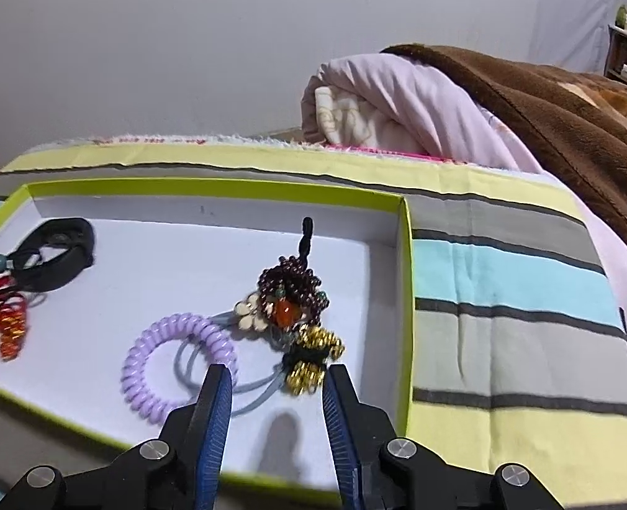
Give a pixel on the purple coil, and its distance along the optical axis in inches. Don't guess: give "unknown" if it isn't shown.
[178, 364], 6.3 in
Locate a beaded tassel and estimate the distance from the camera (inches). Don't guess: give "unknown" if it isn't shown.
[293, 299], 6.5 in
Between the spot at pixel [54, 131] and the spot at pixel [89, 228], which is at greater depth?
the spot at pixel [54, 131]
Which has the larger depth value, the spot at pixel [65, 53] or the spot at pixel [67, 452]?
the spot at pixel [65, 53]
